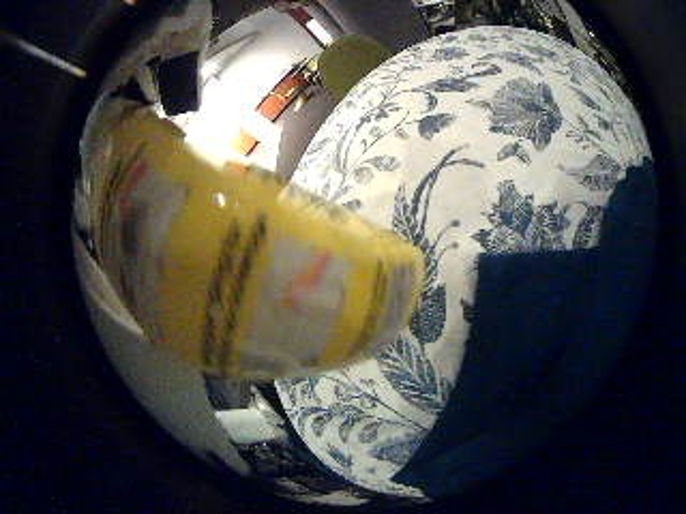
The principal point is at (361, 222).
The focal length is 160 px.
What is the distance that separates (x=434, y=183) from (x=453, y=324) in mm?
97

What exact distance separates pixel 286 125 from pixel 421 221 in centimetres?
436.6

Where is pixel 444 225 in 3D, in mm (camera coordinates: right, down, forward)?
(53, 8, 101)

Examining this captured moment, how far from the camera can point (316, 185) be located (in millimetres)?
193

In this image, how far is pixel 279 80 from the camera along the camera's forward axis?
3.294 m

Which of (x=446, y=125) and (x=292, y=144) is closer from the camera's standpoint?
(x=446, y=125)

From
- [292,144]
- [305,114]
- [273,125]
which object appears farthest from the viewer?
[273,125]

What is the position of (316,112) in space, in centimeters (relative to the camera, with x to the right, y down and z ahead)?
(-86.9, -182.3, 255.2)

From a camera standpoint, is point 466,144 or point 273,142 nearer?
point 466,144

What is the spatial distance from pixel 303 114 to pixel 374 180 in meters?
3.730

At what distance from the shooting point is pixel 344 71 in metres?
0.711

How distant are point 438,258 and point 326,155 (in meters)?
0.183

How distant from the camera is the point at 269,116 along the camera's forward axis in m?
3.923

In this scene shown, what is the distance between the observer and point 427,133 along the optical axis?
13.4 centimetres

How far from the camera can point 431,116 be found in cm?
13.9

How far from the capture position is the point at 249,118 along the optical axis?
139.33 inches

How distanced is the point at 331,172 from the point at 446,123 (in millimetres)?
134

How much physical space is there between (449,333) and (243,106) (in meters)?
5.592

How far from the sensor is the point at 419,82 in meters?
0.171

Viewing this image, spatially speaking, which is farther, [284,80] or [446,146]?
[284,80]

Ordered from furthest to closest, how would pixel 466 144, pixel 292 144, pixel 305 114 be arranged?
pixel 305 114, pixel 292 144, pixel 466 144

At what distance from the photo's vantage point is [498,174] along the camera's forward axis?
0.091 m

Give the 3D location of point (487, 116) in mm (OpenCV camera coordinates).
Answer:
(111, -87, 108)
